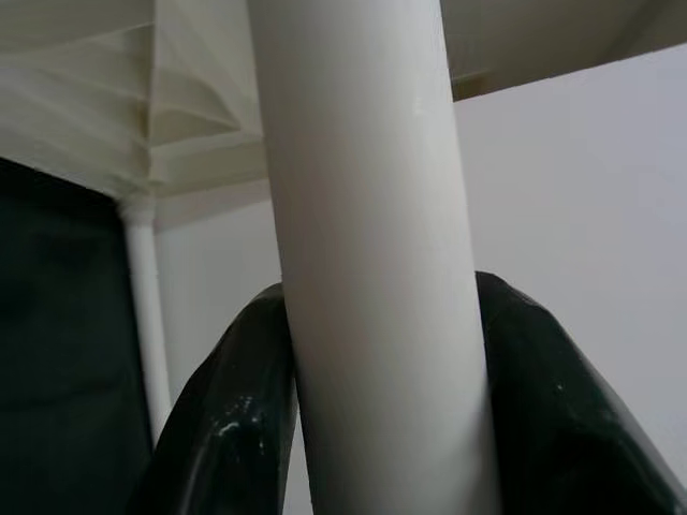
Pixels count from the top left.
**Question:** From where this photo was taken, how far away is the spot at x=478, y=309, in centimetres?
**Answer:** 7.0

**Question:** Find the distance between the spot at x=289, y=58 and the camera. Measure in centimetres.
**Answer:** 6.6

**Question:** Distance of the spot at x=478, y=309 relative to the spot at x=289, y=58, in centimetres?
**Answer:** 4.9

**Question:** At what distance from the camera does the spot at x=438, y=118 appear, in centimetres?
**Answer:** 6.9

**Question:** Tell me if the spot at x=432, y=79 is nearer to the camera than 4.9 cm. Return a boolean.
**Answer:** false

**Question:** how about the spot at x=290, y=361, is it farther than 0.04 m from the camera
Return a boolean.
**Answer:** true

